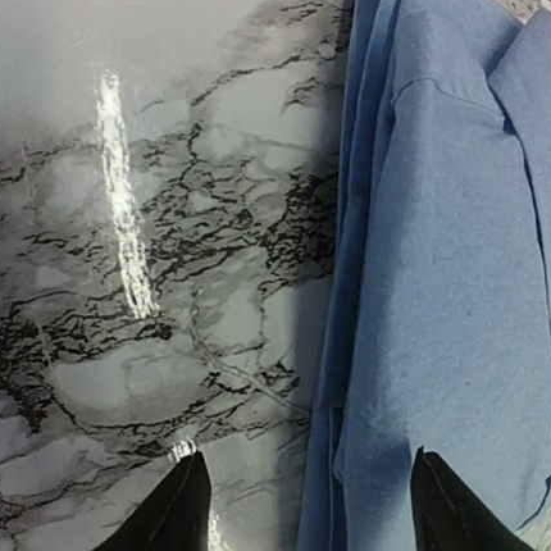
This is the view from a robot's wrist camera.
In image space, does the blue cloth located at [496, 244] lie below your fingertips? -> no
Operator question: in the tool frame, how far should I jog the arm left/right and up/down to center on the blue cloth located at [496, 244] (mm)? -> right: 56, up: 39
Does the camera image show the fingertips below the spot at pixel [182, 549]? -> no
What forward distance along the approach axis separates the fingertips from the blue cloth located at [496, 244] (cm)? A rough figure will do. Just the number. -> 5
